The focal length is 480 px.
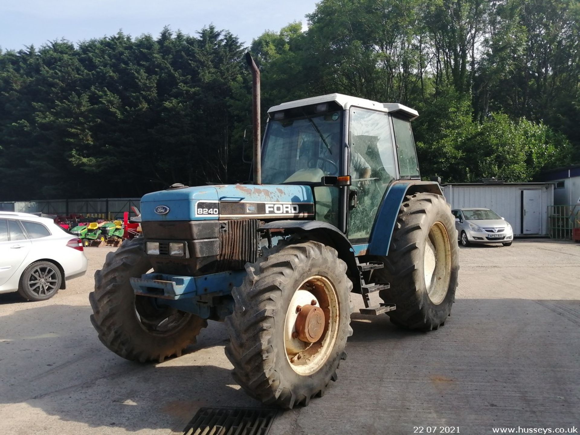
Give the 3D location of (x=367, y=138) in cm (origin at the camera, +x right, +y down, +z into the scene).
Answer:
(91, -93, 561)

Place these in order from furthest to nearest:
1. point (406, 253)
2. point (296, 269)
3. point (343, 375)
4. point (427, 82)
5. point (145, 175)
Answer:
point (145, 175) → point (427, 82) → point (406, 253) → point (343, 375) → point (296, 269)

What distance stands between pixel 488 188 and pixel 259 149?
18.5 m

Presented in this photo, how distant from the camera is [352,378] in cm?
448

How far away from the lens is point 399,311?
5574 mm

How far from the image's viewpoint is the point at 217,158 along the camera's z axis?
31281mm

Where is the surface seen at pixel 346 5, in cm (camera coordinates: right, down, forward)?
(287, -1086, 2441)

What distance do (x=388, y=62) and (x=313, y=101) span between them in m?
20.7

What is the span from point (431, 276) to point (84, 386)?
4.45 meters

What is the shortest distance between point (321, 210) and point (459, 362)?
2.09 metres

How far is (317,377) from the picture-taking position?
3.96 metres

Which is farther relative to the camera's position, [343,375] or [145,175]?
[145,175]

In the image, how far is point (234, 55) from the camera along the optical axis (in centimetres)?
3303

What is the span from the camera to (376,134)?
580 cm

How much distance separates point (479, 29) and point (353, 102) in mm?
25003

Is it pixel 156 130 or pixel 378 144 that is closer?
pixel 378 144

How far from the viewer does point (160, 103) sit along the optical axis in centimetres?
3194

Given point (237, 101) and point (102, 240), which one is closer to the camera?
point (102, 240)

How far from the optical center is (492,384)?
426cm

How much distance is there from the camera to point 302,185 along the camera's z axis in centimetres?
505

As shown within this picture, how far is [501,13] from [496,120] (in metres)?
6.34

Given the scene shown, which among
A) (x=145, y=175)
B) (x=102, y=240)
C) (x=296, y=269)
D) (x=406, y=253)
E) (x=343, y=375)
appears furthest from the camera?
(x=145, y=175)

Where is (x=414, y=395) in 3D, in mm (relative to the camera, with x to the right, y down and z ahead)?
(1063, 1521, 4066)
